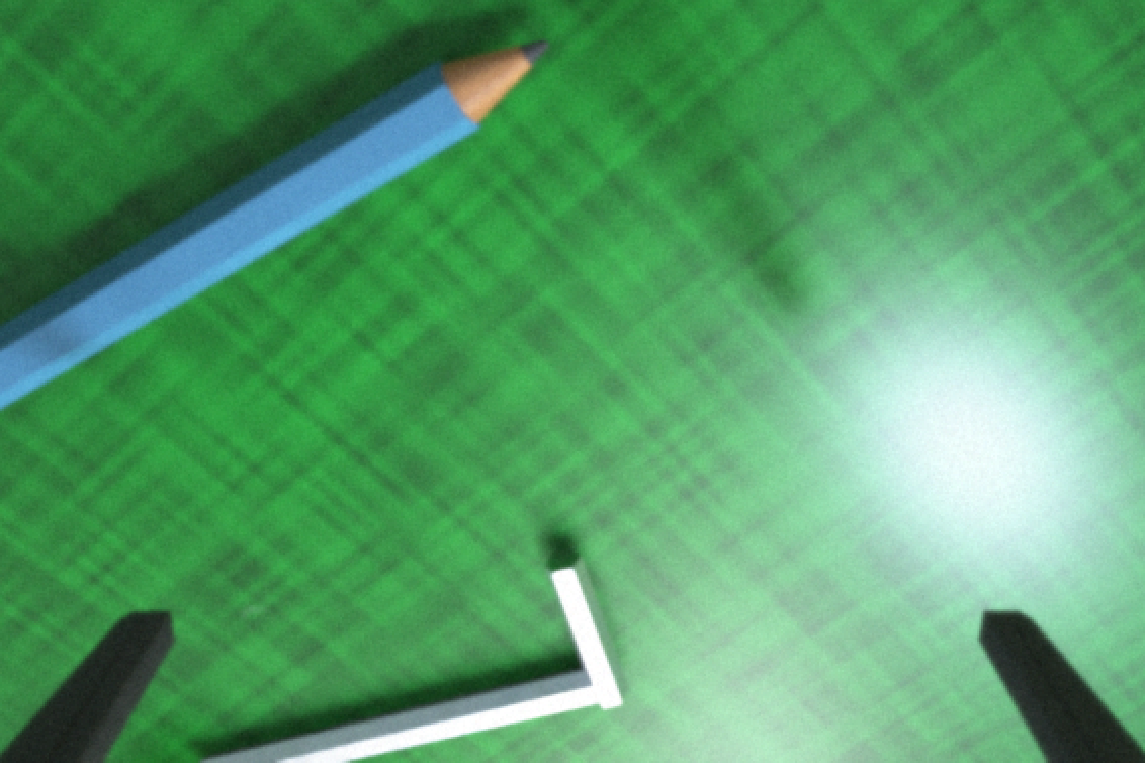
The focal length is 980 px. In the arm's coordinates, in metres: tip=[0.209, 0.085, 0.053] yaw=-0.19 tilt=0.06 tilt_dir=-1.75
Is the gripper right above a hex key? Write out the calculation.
Hex key: at (480, 705)
Where the gripper would land: (582, 448)
Offset right in the picture ~ -0.014 m
Offset up in the picture ~ -0.042 m
Picture right, in the arm's axes = (cos(yaw), sin(yaw)) = (cos(-0.19), sin(-0.19)) = (0.982, -0.189)
Picture up, in the arm's axes = (-sin(yaw), cos(yaw)) = (0.189, 0.982)
Move = offset right * picture right + offset up * picture up = -0.014 * (0.982, -0.189) + (-0.042) * (0.189, 0.982) = (-0.022, -0.039) m
Goal = tip + move = (0.209, 0.085) + (-0.022, -0.039) = (0.187, 0.046) m
Length of the move = sqrt((-0.022)**2 + (-0.039)**2) = 0.045 m
Lined up (within 0.02 m)? 0.045 >= 0.02, so no
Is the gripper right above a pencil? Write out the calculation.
Pencil: at (237, 227)
Where the gripper would land: (582, 448)
Offset right in the picture ~ -0.039 m
Offset up in the picture ~ 0.034 m
Picture right, in the arm's axes = (cos(yaw), sin(yaw)) = (cos(-0.19), sin(-0.19)) = (0.982, -0.189)
Picture up, in the arm's axes = (-sin(yaw), cos(yaw)) = (0.189, 0.982)
Move = offset right * picture right + offset up * picture up = -0.039 * (0.982, -0.189) + 0.034 * (0.189, 0.982) = (-0.032, 0.041) m
Goal = tip + move = (0.209, 0.085) + (-0.032, 0.041) = (0.177, 0.126) m
Length of the move = sqrt((-0.032)**2 + 0.041**2) = 0.052 m
Lined up (within 0.02 m)? 0.052 >= 0.02, so no
